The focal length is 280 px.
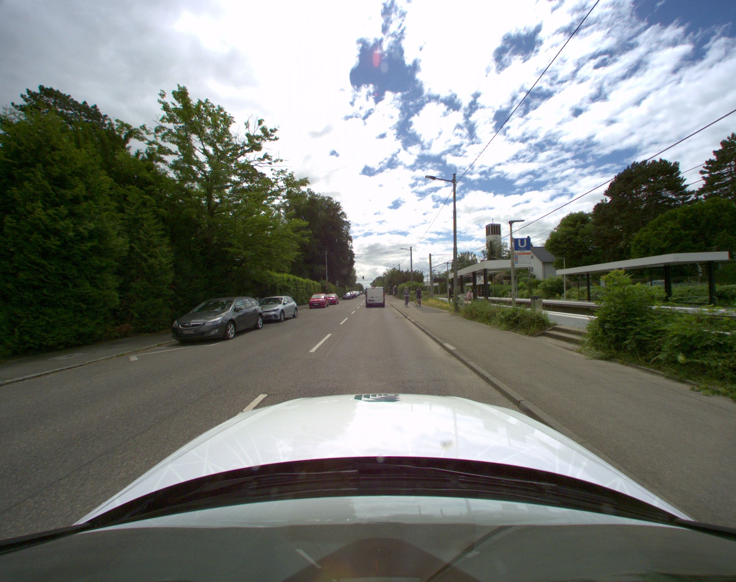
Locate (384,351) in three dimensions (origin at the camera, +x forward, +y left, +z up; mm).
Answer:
(7124, -278, -1588)

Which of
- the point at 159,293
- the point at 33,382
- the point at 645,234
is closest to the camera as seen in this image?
the point at 33,382

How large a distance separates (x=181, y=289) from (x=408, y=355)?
1154 centimetres

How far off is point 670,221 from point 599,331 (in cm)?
3119

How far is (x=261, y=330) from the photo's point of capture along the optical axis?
12.2 metres

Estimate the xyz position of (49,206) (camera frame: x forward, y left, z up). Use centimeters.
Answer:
(805, 945, 240)

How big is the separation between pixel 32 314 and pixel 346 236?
6103cm

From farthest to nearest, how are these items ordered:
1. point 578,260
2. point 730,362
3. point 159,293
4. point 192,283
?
point 578,260
point 192,283
point 159,293
point 730,362

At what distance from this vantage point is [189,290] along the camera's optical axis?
13003 mm

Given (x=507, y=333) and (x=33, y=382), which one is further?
(x=507, y=333)

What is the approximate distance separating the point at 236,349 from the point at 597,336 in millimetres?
9142

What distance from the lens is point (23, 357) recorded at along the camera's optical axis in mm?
7444

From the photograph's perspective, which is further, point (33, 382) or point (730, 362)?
point (33, 382)

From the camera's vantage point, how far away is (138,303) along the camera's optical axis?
10.7 m

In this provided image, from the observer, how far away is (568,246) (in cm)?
4272

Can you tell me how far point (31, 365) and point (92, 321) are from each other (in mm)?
2562

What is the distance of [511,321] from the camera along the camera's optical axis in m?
10.1

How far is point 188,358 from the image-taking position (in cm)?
697

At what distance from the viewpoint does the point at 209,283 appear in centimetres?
1470

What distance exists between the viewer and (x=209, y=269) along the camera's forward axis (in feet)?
53.5

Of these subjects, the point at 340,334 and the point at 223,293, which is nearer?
the point at 340,334

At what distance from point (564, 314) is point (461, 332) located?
547 centimetres

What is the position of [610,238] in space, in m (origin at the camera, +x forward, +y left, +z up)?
(36.14, -31.19, 6.52)
